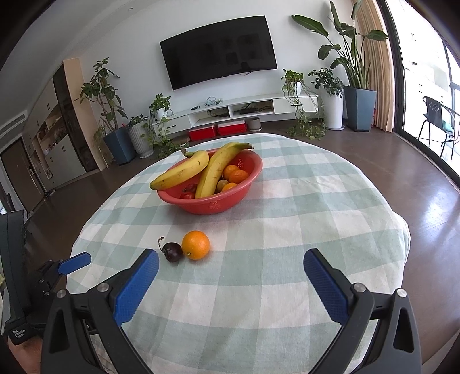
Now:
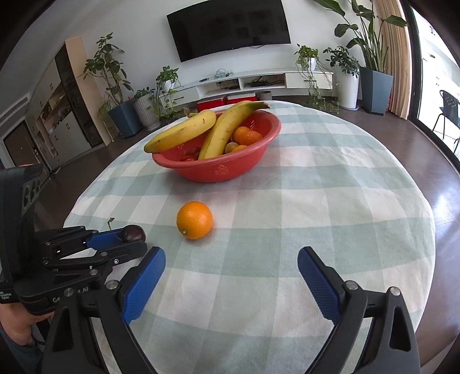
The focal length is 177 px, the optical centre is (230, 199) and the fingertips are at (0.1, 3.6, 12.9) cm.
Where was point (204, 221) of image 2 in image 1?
[203, 246]
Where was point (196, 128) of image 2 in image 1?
[193, 169]
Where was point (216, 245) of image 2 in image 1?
[213, 264]
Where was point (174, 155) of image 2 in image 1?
[175, 192]
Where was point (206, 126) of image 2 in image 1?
[201, 167]
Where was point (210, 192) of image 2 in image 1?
[206, 222]
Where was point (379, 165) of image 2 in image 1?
[350, 189]
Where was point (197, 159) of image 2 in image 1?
[195, 196]
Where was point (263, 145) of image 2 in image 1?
[249, 183]
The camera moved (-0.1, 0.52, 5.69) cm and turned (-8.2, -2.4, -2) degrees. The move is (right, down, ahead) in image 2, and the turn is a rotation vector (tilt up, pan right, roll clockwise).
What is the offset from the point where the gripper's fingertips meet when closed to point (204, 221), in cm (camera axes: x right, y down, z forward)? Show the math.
Same point in image 1: (203, 246)
Lens distortion: small
Corrected for the turn = (203, 246) rotated by (8.2, 2.4, 2) degrees = (210, 219)
Disparity in x = 210 - 204 = 6 px, too small to triangulate
Depth by eye ~ 17.2 cm
Right of the camera = (x - centre x) * depth / focal length = (204 - 230) * 17.2 / 177 = -2.5 cm
Down from the camera = (y - centre y) * depth / focal length = (221 - 199) * 17.2 / 177 = 2.1 cm
From the fingertips = (right, down, depth) - fingertips = (-2.5, 2.1, 17.2) - (0.1, 3.6, 12.9) = (-2.6, -1.5, 4.3) cm
If I closed now, would that point be between the fingertips? no
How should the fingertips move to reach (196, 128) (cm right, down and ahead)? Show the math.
Same point in image 1: (193, 169)
Lens distortion: too large to triangulate
Depth by eye ~ 23.2 cm
Right of the camera ~ -4.8 cm
Down from the camera ~ -10.1 cm
From the fingertips = (right, down, depth) - fingertips = (-4.8, -10.1, 23.2) - (0.1, 3.6, 12.9) = (-4.9, -13.7, 10.3) cm
If I closed now, would that point be between the fingertips? no
